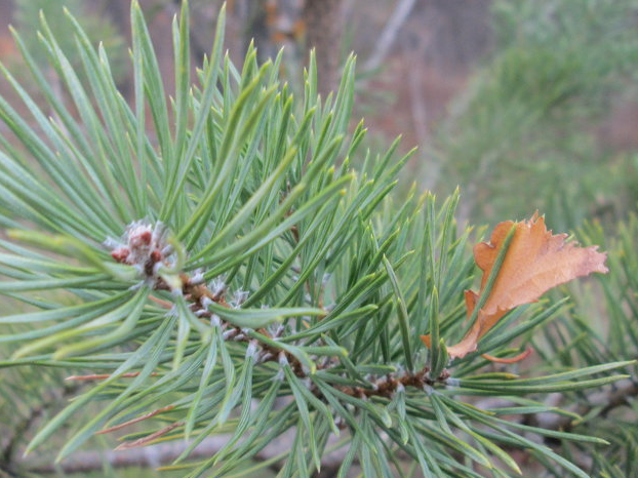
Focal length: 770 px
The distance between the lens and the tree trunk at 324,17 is 45.1cm.
